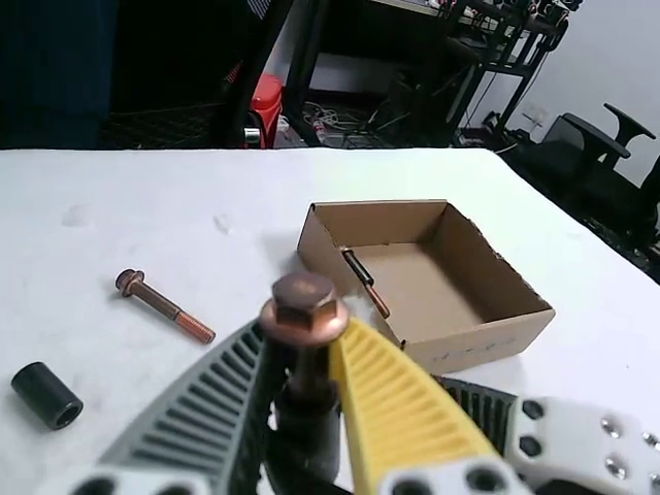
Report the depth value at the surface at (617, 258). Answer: About 57.8 centimeters.
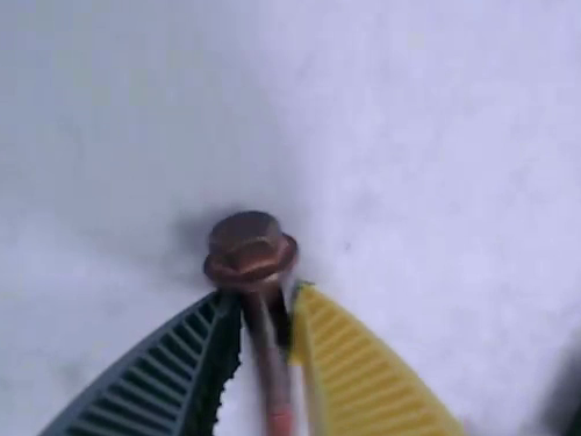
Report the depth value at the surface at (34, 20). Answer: About 10.1 centimeters.
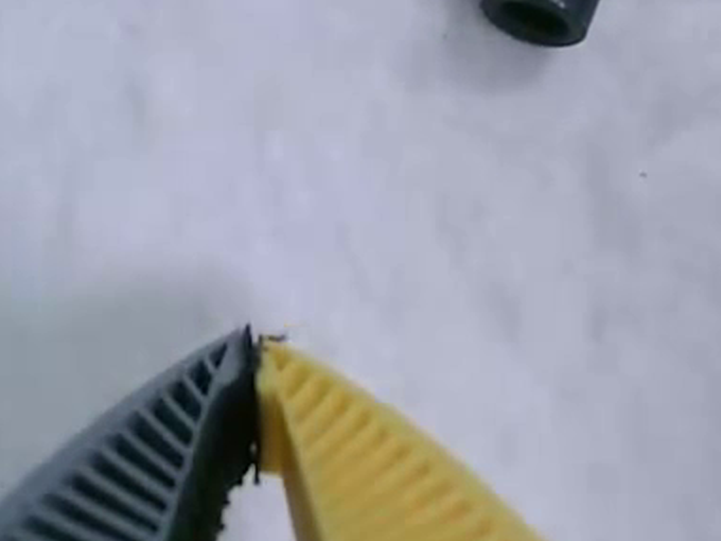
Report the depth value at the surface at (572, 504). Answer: About 14.1 centimeters.
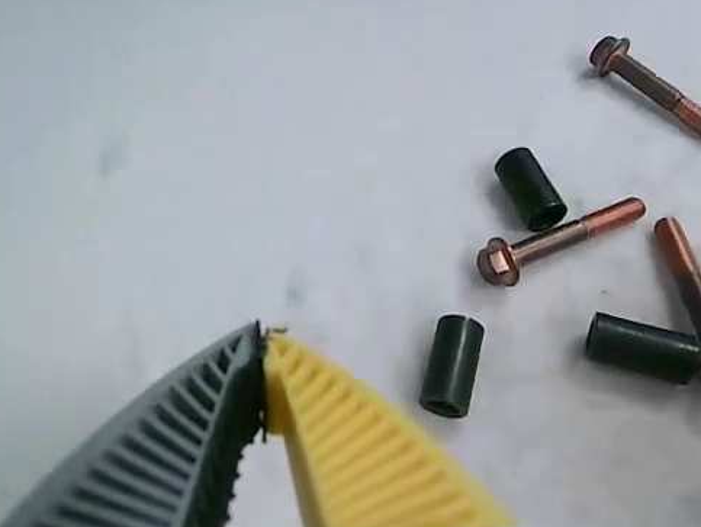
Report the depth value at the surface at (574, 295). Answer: About 26.3 centimeters.
